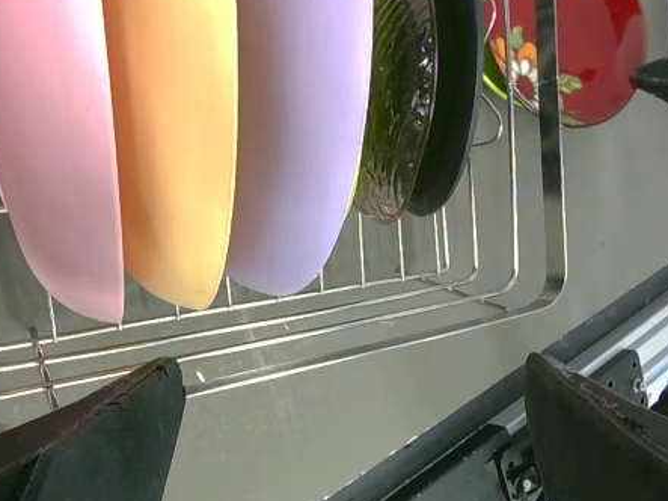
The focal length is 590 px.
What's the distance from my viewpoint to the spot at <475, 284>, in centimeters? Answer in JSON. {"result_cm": 45.6}
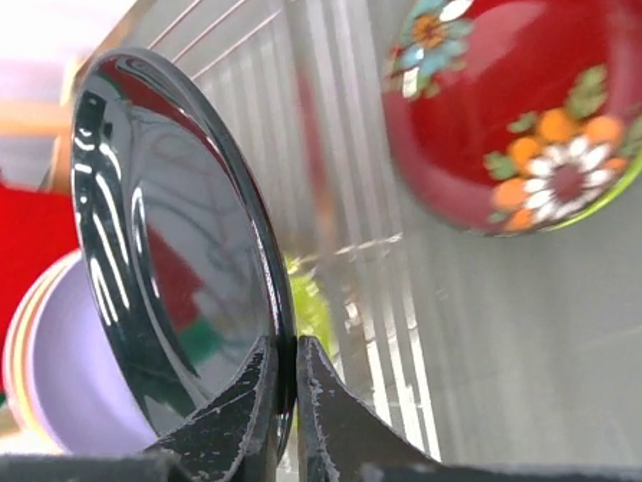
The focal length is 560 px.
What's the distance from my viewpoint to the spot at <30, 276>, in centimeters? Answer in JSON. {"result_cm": 60.7}
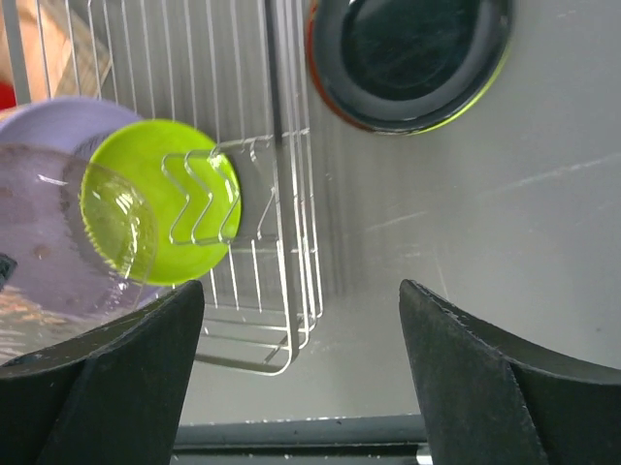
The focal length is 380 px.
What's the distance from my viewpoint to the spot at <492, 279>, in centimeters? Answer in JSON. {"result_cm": 31.1}
